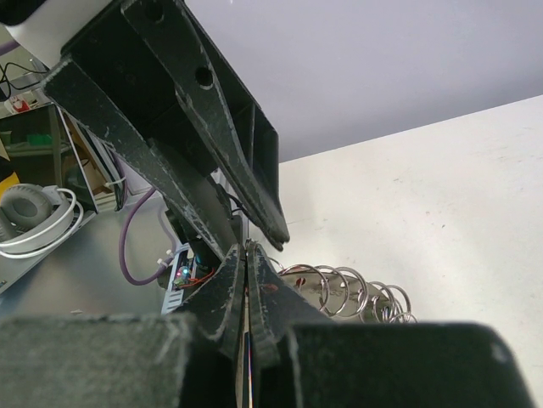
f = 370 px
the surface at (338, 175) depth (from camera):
66.7 cm
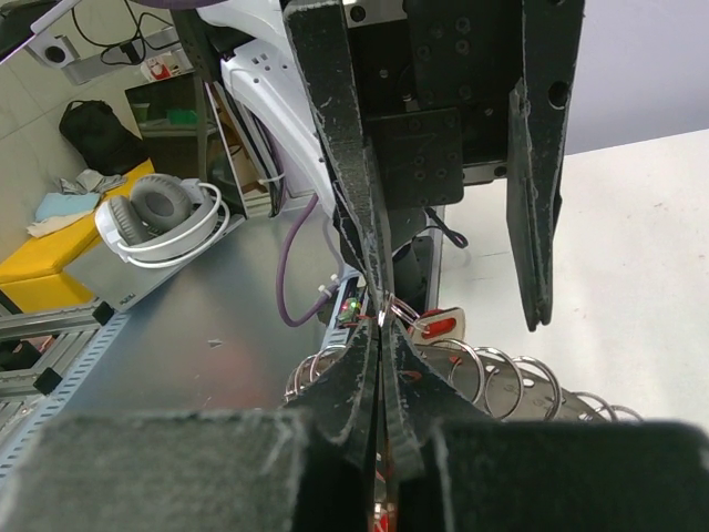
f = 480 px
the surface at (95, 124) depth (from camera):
265.9 cm
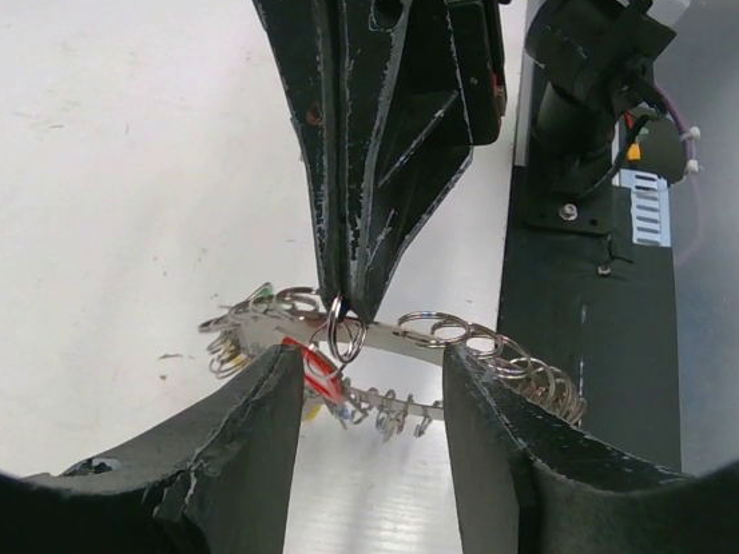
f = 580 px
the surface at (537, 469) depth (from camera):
7.1 cm
